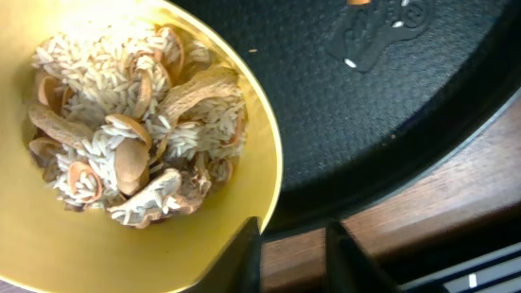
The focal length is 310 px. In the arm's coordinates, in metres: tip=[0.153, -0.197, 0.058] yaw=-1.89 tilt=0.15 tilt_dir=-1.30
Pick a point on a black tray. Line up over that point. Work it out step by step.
Black tray: pixel (375, 118)
Where the gripper would land: (277, 139)
Error right in the image ≈ 0.052 m
Error up in the image ≈ 0.010 m
Image right, in the arm's axes = (cos(yaw), sin(yaw)) = (cos(-1.89), sin(-1.89)) = (-0.314, -0.949)
Image up, in the arm's axes = (-sin(yaw), cos(yaw)) = (0.949, -0.314)
Move = error right × image right + error up × image up = 0.052 × (-0.314, -0.949) + 0.010 × (0.949, -0.314) = (-0.007, -0.052) m
New position = tip + move = (0.153, -0.197) + (-0.007, -0.052) = (0.146, -0.249) m
Length of the move = √((-0.007)² + (-0.052)²) = 0.052 m
Lined up already (within 0.02 m)? 0.052 ≥ 0.02, so no
